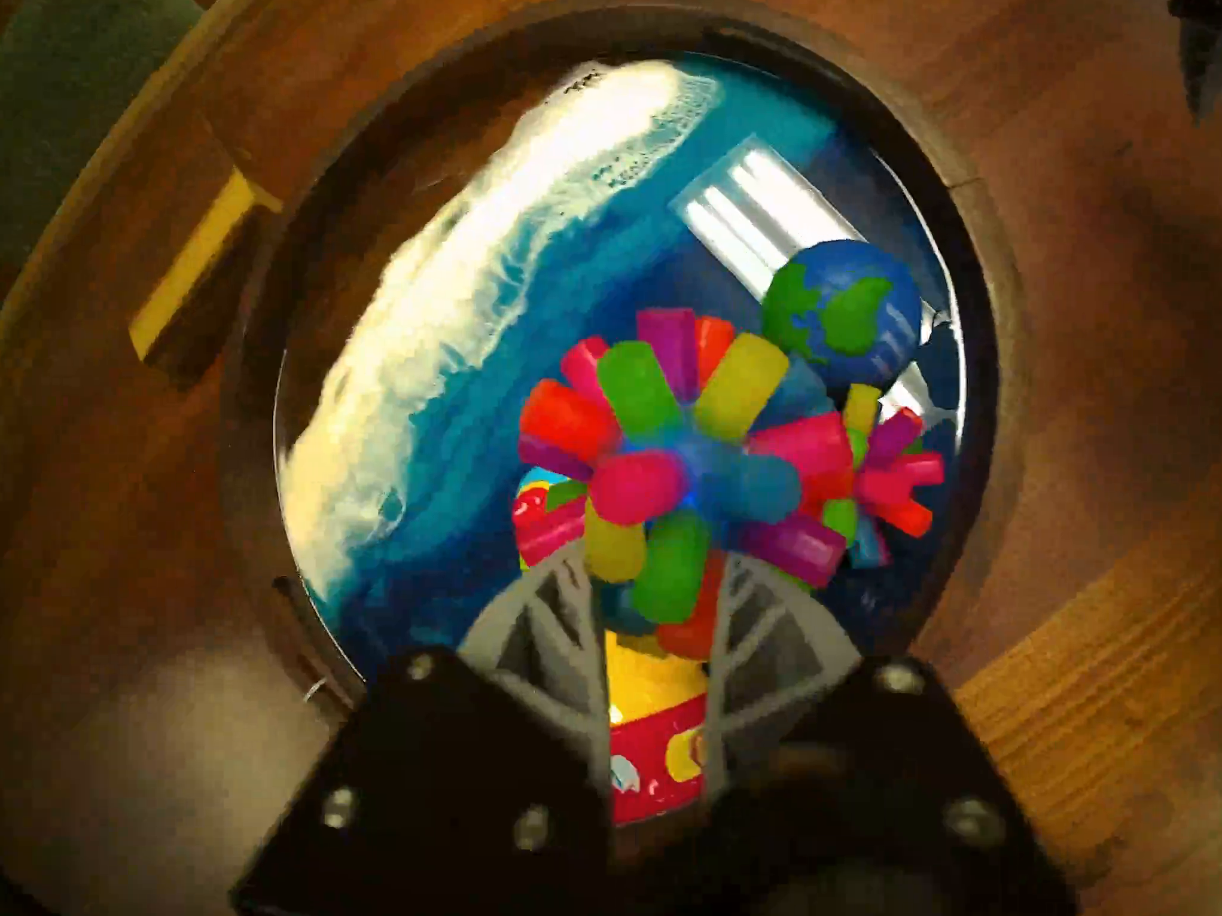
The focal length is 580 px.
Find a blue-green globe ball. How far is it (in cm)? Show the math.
Position in the image: (841, 307)
Edges: (786, 263), (910, 360)
Apparent size = √((910 − 786)² + (360 − 263)²) = 157 px
Actual size ≈ 5.9 cm
Distance = focal length × actual size ÷ apparent size = 580 × 5.9 ÷ 157 = 21.8 cm
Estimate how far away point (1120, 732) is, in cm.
22.0
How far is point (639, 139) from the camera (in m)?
0.315
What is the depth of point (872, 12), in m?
0.305
